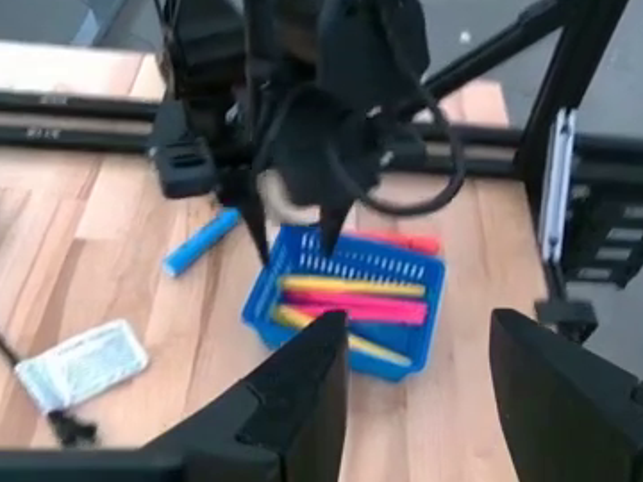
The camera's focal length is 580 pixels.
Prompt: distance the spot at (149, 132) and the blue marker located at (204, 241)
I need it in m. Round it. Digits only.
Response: 0.17

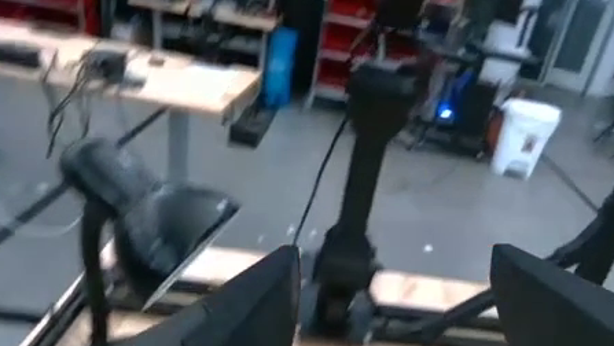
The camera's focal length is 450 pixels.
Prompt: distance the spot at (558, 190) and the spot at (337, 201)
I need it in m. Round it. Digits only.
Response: 2.07

